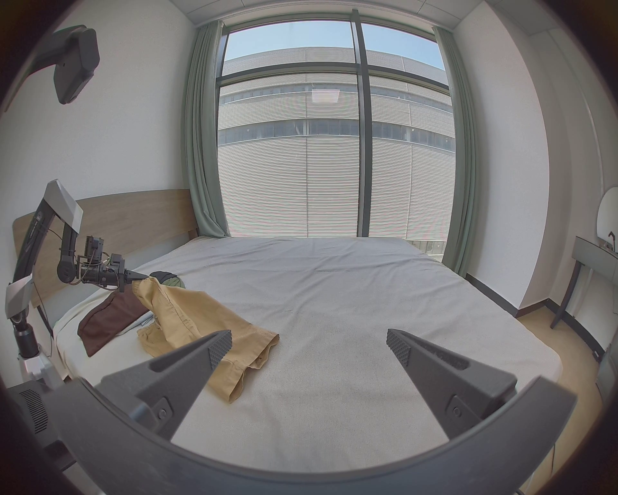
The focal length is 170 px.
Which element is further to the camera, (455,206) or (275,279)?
(455,206)

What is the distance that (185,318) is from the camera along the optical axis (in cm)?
36.0

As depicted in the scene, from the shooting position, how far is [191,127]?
3.656 feet

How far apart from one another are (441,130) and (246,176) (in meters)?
1.945

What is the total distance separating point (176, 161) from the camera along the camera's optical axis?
1.196 meters

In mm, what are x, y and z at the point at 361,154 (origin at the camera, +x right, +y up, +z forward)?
(469, 824, 1324)

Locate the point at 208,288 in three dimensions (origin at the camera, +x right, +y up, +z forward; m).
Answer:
(-0.429, -0.176, 0.639)

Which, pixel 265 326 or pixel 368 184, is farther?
pixel 368 184

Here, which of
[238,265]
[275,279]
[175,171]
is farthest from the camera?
[175,171]

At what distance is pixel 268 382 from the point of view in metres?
0.291

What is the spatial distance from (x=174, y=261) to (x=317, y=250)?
947 millimetres

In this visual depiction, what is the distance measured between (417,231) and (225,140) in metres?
2.047

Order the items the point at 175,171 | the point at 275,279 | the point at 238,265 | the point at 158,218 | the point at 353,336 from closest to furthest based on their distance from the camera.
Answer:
the point at 353,336 < the point at 275,279 < the point at 238,265 < the point at 158,218 < the point at 175,171

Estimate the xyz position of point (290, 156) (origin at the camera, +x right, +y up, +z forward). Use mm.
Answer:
(-167, 818, 1382)

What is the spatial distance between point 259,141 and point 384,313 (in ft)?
5.269

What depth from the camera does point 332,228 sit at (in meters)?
1.570

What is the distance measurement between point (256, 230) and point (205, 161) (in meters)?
0.800

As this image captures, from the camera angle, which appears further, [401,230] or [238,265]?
[401,230]

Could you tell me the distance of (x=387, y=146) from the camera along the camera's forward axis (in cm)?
124.7

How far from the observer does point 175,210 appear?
1.182 metres

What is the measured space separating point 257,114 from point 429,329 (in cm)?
190.6

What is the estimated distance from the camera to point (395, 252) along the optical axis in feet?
3.465

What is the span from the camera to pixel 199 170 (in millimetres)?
1236
